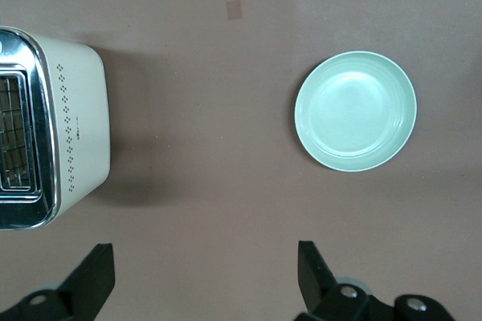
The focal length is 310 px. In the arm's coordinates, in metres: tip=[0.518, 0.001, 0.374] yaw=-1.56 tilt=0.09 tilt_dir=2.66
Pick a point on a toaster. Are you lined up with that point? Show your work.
Toaster: at (40, 144)
Spot straight below the gripper: (231, 129)
Gap right in the image ≈ -0.222 m
Gap up in the image ≈ 0.017 m, after correcting for the viewing angle (in raw pixels, the point is below the landing spot)
Image right, in the arm's axes = (cos(yaw), sin(yaw)) = (cos(-1.56), sin(-1.56)) = (0.011, -1.000)
Image up, in the arm's axes = (-sin(yaw), cos(yaw)) = (1.000, 0.011)
Move = gap right × image right + gap up × image up = -0.222 × (0.011, -1.000) + 0.017 × (1.000, 0.011) = (0.015, 0.222) m
Goal = tip + move = (0.518, 0.001) + (0.015, 0.222) = (0.533, 0.223) m
Distance to move = √(0.015² + 0.222²) = 0.223 m
Lined up (within 0.02 m)? 0.223 ≥ 0.02, so no
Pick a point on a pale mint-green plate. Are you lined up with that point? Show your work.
Pale mint-green plate: at (356, 102)
Spot straight below the gripper: (231, 129)
Gap right in the image ≈ 0.210 m
Gap up in the image ≈ 0.044 m
Image right, in the arm's axes = (cos(yaw), sin(yaw)) = (cos(-1.56), sin(-1.56)) = (0.011, -1.000)
Image up, in the arm's axes = (-sin(yaw), cos(yaw)) = (1.000, 0.011)
Move = gap right × image right + gap up × image up = 0.210 × (0.011, -1.000) + 0.044 × (1.000, 0.011) = (0.046, -0.210) m
Goal = tip + move = (0.518, 0.001) + (0.046, -0.210) = (0.564, -0.209) m
Distance to move = √(0.046² + (-0.210)²) = 0.215 m
Lined up (within 0.02 m)? 0.215 ≥ 0.02, so no
